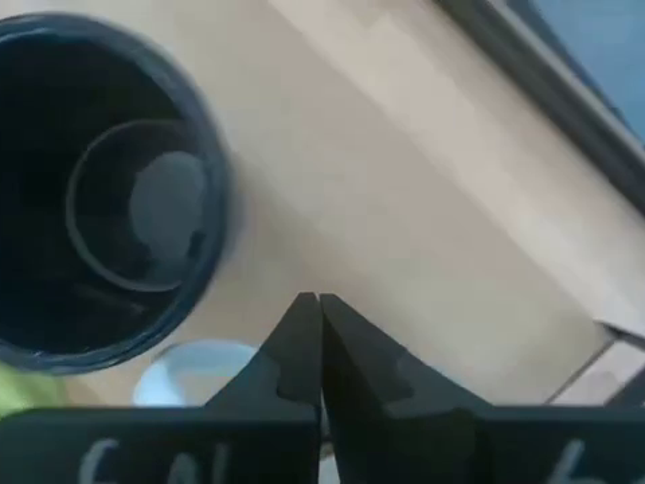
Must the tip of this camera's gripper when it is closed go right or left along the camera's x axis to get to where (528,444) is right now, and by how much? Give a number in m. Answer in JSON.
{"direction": "right", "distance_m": 0.017}

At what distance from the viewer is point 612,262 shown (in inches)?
14.34

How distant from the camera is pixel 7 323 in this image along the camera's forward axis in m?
0.12

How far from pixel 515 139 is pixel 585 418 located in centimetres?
35.4

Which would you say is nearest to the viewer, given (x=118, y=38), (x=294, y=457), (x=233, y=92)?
(x=294, y=457)

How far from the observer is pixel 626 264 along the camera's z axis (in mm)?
365

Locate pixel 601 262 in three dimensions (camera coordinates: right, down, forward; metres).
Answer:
(0.217, 0.016, 0.364)

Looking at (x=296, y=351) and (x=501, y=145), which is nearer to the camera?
(x=296, y=351)

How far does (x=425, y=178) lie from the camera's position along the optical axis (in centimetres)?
35.3

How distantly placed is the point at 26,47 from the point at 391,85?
0.28m

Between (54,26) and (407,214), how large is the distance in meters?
0.28

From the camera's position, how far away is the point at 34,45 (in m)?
0.11

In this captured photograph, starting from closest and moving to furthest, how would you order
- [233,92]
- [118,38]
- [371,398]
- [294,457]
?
[294,457] < [371,398] < [118,38] < [233,92]

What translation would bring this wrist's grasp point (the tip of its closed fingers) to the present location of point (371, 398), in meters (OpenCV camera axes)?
(0.007, 0.003, -0.047)

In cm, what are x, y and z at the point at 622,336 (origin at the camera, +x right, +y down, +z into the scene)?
(23.7, 7.5, 36.9)

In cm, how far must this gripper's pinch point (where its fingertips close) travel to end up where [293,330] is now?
2.7

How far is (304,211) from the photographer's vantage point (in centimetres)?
34.9

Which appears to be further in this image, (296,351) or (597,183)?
(597,183)

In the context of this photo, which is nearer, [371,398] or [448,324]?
[371,398]

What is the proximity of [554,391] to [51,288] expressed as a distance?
0.37m

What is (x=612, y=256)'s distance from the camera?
0.36 meters

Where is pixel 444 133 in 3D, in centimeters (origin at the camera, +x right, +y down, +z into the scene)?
(9.3, -8.4, 35.1)

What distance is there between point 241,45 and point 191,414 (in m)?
0.35

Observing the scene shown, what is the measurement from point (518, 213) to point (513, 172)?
32 millimetres

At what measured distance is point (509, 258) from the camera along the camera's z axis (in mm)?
360

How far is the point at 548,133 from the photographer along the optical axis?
0.35 metres

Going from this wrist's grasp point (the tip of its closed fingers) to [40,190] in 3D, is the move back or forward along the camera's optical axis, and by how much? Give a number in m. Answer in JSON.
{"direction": "forward", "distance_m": 0.049}
